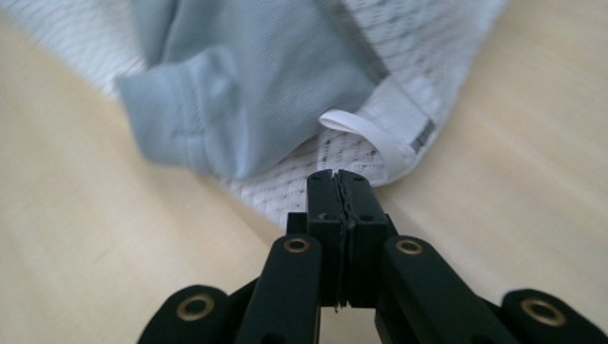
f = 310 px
Query: How much extra distance from the camera does pixel <554, 101> have compared with pixel <449, 238>?
Options: 62mm | 24mm | 101mm | 38mm
Result: 24mm
Query: Tell me how far into the scene pixel <518, 128> sits, measured from the camera.
Options: 147mm | 300mm
Result: 147mm
Query: whats closer to the camera pixel <552, 123> or pixel <245, 271>
Options: pixel <552, 123> | pixel <245, 271>
Result: pixel <245, 271>
Query: Find the real distance, not the image one, between pixel <214, 205> and pixel <552, 123>.
Options: 351mm | 163mm | 76mm | 35mm
Result: 163mm
Query: Distance of pixel <554, 101> relative to pixel <415, 116>?
Options: 88mm | 47mm
Result: 88mm
Query: depth of pixel <415, 116>
Options: 256mm | 25mm | 118mm | 55mm
Result: 118mm
Query: distance pixel <518, 128> and pixel <449, 238>
Options: 43mm | 67mm | 27mm
Result: 67mm
Query: 200mm — is pixel <214, 205> closer than that to the camera?
Options: Yes | No
Result: Yes
